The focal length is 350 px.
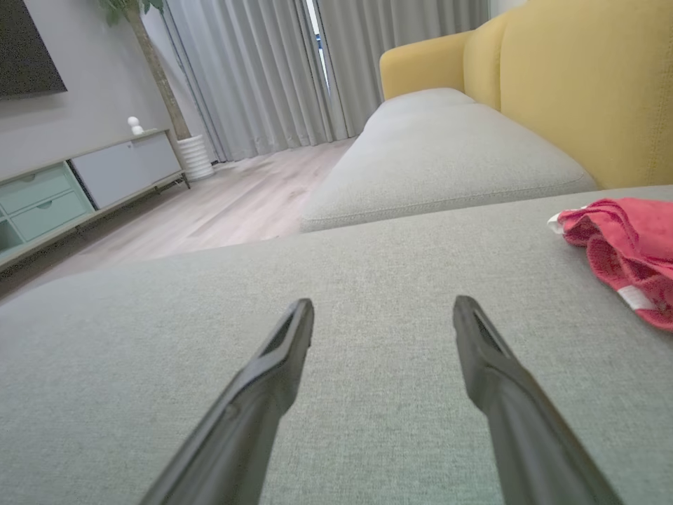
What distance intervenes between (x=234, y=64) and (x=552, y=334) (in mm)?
4035

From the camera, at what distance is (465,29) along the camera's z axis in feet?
9.991

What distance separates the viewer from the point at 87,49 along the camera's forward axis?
2.775 m

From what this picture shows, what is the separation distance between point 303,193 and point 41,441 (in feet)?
6.451

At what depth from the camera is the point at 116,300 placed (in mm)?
417

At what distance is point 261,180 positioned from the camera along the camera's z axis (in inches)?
108.93

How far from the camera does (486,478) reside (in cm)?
14.3

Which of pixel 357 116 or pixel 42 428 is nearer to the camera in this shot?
pixel 42 428

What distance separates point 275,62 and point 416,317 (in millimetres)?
3820

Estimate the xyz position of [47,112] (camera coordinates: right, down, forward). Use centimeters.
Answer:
(-185.1, -89.5, 243.8)

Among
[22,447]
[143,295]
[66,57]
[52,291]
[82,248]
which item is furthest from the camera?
[66,57]

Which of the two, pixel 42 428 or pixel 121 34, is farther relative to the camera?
pixel 121 34

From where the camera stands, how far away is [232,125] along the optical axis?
152.10 inches

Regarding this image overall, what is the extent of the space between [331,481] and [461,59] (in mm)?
2765

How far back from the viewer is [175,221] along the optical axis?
226.2 centimetres

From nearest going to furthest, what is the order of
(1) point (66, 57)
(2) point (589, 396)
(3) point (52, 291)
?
(2) point (589, 396) → (3) point (52, 291) → (1) point (66, 57)

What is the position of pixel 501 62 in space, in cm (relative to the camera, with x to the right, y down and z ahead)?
(64.9, -75.1, 134.0)

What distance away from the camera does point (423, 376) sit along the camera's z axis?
0.650 ft

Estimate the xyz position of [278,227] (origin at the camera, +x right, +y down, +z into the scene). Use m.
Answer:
(-0.270, -0.115, 1.700)

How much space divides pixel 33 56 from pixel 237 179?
1386mm

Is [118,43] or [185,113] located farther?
[185,113]

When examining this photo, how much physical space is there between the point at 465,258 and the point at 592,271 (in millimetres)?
99

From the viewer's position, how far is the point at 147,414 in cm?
23.4
